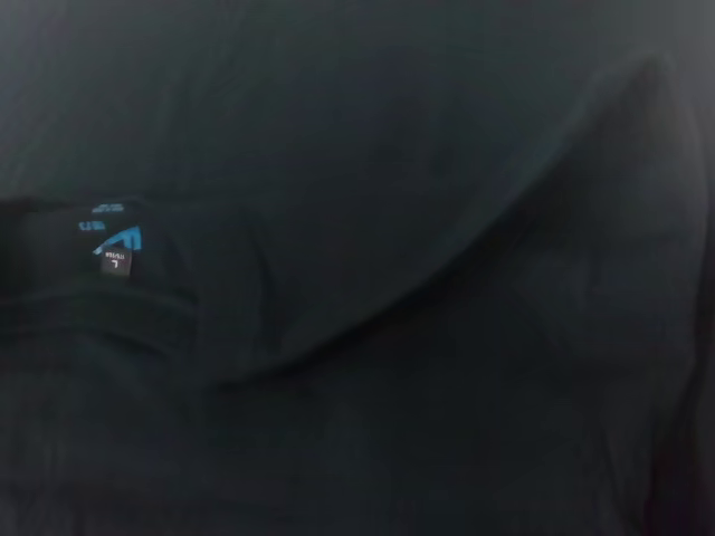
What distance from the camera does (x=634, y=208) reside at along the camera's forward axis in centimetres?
24.7

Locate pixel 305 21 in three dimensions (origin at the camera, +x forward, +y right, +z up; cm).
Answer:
(38.3, -3.3, 14.0)

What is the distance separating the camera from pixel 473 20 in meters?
0.329

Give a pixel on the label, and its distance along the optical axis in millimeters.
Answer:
(115, 240), 357 millimeters

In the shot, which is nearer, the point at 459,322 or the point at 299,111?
the point at 459,322

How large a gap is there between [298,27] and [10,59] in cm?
25.9

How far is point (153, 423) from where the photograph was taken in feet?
0.945

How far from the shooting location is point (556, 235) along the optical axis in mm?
254

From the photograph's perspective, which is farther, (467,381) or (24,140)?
(24,140)

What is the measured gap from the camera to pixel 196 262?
1.068 ft

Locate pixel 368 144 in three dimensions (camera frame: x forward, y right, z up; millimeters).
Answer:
(317, 2, 59)

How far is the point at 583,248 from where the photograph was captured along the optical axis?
0.247 m

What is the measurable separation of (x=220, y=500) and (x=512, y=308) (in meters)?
0.131

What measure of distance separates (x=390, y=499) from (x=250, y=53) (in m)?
0.268

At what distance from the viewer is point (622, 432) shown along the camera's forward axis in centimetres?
21.1

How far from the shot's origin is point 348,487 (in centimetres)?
23.8

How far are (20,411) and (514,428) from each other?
23.4cm
